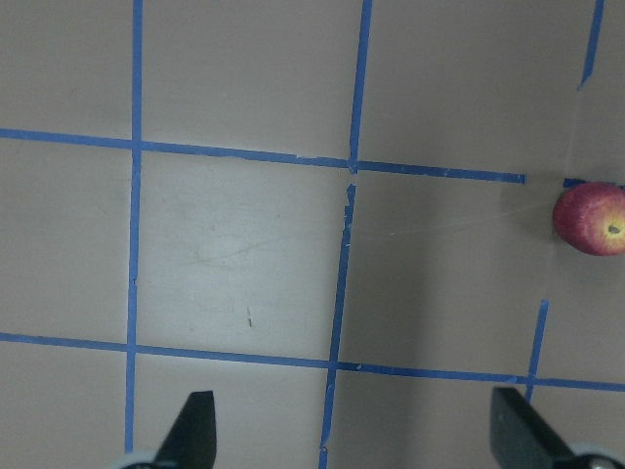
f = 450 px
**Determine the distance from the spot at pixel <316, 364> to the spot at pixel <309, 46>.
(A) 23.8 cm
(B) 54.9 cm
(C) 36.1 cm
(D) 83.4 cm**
C

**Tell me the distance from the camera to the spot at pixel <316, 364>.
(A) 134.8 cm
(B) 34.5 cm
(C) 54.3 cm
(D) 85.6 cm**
C

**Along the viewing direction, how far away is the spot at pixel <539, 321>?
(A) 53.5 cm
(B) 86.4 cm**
A

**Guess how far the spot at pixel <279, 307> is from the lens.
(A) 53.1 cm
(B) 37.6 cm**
A

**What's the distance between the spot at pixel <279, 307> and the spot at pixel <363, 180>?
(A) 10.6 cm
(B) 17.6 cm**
B

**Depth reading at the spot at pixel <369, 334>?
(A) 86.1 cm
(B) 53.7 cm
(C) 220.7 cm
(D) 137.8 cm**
B

